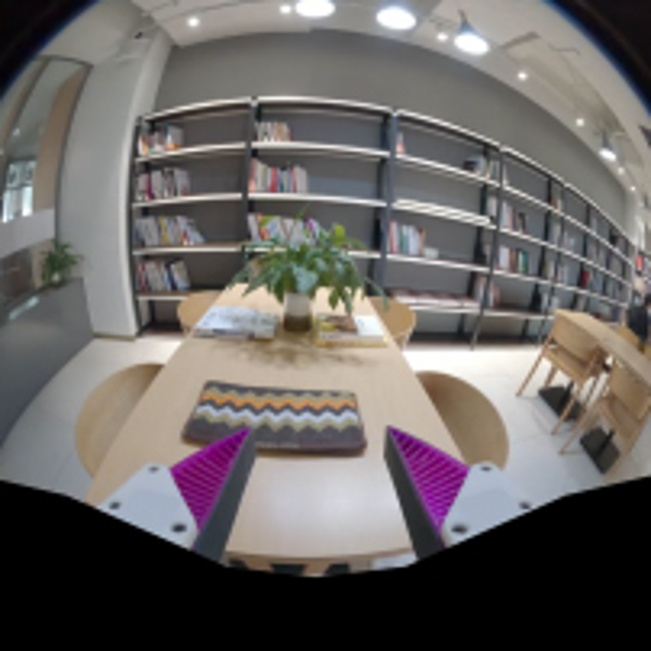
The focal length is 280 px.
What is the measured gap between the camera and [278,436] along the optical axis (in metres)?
0.482

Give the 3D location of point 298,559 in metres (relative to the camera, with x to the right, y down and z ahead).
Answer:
(-0.034, 0.324, 0.284)

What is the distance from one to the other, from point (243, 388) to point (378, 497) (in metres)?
0.377

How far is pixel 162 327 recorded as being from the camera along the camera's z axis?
249.3cm

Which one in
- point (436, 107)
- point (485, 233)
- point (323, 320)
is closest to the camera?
point (323, 320)

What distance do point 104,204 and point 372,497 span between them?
2.685m

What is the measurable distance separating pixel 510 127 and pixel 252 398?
3289mm

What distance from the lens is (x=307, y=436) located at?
0.488 meters

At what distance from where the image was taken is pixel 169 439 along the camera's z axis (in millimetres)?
448

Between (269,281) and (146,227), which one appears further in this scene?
(146,227)

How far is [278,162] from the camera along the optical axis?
2035mm

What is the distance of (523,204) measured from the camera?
7.207 feet

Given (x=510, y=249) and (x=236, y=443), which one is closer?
(x=236, y=443)

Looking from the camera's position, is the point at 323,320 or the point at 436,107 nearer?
the point at 323,320

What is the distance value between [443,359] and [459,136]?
2075 mm

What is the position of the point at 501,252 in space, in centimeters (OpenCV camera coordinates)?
(171.0, -69.3, 228.4)

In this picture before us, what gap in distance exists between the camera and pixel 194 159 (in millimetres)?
1934

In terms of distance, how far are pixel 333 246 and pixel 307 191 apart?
5.190 ft

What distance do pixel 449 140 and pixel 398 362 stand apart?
2.335 m

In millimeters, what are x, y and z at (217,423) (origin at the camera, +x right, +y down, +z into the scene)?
(-208, 191, 496)

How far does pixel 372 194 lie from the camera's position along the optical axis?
2.197m

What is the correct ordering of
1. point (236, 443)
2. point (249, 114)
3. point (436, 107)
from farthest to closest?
point (436, 107) > point (249, 114) > point (236, 443)

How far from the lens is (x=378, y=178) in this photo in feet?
7.005
